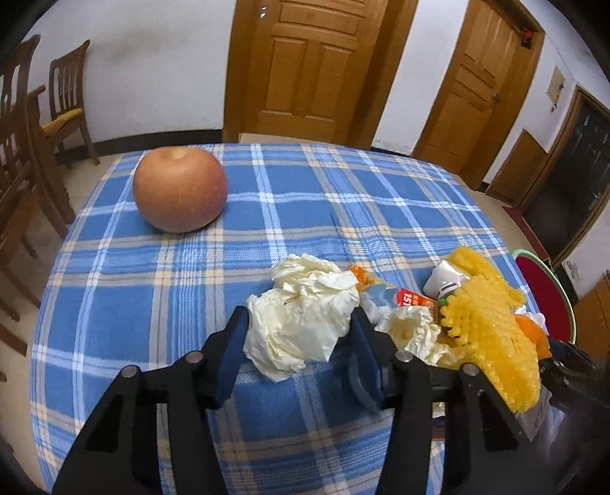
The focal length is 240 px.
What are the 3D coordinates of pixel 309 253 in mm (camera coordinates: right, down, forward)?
(6, 1, 180)

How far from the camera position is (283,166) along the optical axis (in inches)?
9.96

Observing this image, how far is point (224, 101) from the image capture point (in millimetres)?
1107

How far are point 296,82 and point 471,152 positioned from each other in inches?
69.64

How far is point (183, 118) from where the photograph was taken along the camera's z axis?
113.1 centimetres

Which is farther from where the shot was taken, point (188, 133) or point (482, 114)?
point (482, 114)

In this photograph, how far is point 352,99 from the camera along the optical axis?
135.9 cm

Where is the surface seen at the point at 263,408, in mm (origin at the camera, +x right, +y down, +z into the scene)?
(-21, 85, 106)

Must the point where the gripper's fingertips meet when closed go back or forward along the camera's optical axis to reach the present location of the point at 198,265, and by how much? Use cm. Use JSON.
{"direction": "forward", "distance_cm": 2.5}

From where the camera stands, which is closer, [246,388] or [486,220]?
[246,388]

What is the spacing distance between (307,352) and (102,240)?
7.53 inches

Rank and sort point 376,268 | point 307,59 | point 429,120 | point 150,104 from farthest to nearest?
point 429,120 → point 307,59 → point 150,104 → point 376,268

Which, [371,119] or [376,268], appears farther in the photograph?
[371,119]

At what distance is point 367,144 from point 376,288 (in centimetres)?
156.6

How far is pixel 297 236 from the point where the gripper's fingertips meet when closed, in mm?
75

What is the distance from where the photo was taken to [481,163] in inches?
64.49

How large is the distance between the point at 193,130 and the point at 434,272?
1.520 m

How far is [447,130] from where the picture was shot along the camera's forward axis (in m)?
1.536

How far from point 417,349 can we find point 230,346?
8.0cm

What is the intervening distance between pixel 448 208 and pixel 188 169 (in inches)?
11.95

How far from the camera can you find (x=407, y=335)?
0.311 feet

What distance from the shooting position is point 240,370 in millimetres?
117

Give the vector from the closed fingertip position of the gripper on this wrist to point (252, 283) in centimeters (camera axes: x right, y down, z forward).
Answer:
(-3.3, -1.4, 2.5)

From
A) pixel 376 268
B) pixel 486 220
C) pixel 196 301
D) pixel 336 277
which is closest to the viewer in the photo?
pixel 336 277

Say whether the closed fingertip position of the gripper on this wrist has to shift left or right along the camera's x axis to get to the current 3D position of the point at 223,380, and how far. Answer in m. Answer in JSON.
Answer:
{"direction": "left", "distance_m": 0.028}

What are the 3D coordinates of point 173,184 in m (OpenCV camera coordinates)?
(-0.085, -0.045, 0.134)

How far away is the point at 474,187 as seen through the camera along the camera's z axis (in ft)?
5.852
